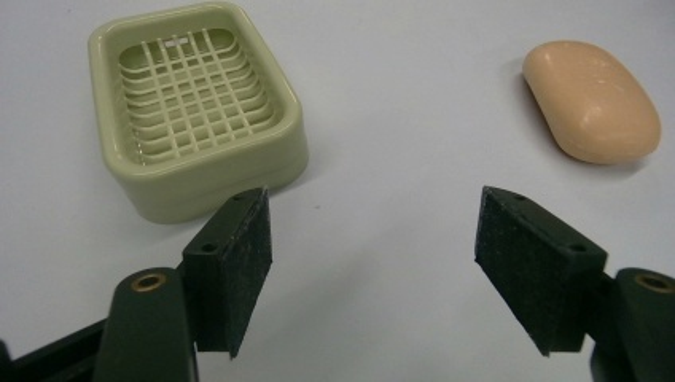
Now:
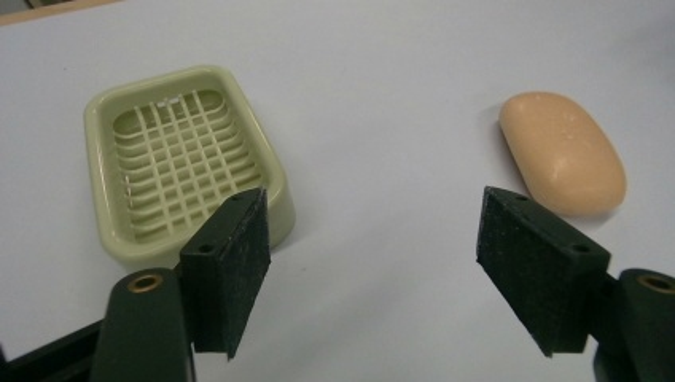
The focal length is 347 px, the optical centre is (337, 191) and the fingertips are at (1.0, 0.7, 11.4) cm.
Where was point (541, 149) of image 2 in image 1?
[569, 94]
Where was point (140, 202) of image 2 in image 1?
[147, 132]
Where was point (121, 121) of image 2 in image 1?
[128, 57]
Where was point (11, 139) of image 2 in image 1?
[13, 75]
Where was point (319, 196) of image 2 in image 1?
[333, 138]
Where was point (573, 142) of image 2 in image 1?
[604, 87]
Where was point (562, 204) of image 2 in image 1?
[591, 149]
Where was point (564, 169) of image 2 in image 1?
[594, 113]
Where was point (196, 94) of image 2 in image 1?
[206, 33]
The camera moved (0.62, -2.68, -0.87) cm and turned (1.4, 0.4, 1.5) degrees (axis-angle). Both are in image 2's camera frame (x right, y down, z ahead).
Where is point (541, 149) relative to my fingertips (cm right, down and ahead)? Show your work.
In image 1: (569, 94)
Lens distortion: small
Without the rotation = (569, 94) rotated by (-1.4, -0.4, -1.5) degrees = (562, 98)
Shift in y = 98 − 149 = -51 px
Pixels from centre = 98 − 191 = -93 px
Depth = (focal length × move down − pixels from centre × move ahead) / shift = (347 × (-2.68) − (-93) × (-0.87)) / (-51) = (-929.96 − 80.91) / (-51) = -1010.87 / (-51) = 19.8 cm
Right of the camera = (x − centre x) × depth / focal length = (541 − 337) × 19.8 / 347 = 11.6 cm
Down from the camera = (y − centre y) × depth / focal length = (149 − 191) × 19.8 / 347 = -2.4 cm
Offset = (right, down, depth) − fingertips = (11.6, -2.4, 19.8) − (1.0, 0.7, 11.4) = (10.6, -3.1, 8.4) cm
Between the fingers? no
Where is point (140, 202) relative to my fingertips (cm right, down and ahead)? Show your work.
In image 1: (147, 132)
Lens distortion: small
Without the rotation = (147, 132) rotated by (-1.4, -0.4, -1.5) degrees = (143, 145)
Shift in y = 145 − 202 = -57 px
Pixels from centre = 145 − 191 = -46 px
Depth = (focal length × move down − pixels from centre × move ahead) / shift = (347 × (-2.68) − (-46) × (-0.87)) / (-57) = (-929.96 − 40.02) / (-57) = -969.98 / (-57) = 17.0 cm
Right of the camera = (x − centre x) × depth / focal length = (140 − 337) × 17.0 / 347 = -9.7 cm
Down from the camera = (y − centre y) × depth / focal length = (202 − 191) × 17.0 / 347 = 0.5 cm
Offset = (right, down, depth) − fingertips = (-9.7, 0.5, 17.0) − (1.0, 0.7, 11.4) = (-10.7, -0.2, 5.6) cm
Between the fingers? no
